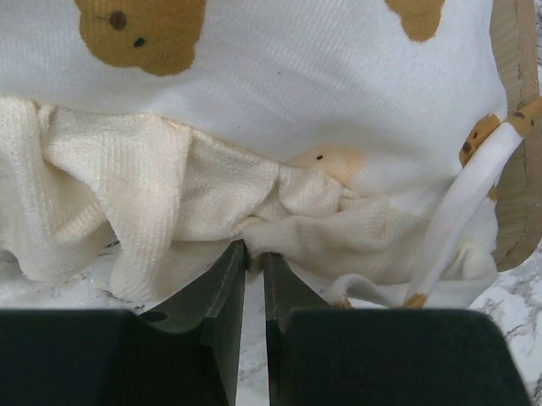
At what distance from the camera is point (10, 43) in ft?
0.322

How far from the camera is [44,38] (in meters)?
0.096

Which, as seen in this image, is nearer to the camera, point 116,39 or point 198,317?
point 198,317

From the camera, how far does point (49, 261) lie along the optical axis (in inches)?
5.32

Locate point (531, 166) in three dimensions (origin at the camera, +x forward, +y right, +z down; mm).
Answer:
(167, 122, -17)

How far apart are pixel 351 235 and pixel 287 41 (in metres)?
0.067

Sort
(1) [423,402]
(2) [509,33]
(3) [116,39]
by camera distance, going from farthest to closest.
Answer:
(2) [509,33] > (3) [116,39] > (1) [423,402]

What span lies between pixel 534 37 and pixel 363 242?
15.2cm

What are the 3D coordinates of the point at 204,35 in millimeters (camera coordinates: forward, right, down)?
(105, -19, -49)

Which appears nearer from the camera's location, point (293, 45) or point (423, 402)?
point (423, 402)

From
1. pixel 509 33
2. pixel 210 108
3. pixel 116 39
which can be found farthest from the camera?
pixel 509 33

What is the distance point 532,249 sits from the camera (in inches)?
6.56

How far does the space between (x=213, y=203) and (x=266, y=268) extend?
0.123 ft

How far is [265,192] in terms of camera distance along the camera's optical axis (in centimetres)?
13.7

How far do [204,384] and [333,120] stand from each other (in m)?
0.084

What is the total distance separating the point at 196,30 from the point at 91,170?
2.22 inches

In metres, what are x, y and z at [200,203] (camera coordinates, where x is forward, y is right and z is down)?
(0.141, -0.028, 0.000)

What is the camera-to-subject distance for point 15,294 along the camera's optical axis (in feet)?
0.738

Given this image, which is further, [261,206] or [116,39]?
[261,206]

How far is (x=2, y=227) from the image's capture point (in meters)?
0.151

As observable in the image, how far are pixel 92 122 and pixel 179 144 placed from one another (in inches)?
1.19

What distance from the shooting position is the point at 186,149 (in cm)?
12.6

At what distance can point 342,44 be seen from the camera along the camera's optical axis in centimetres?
10.1
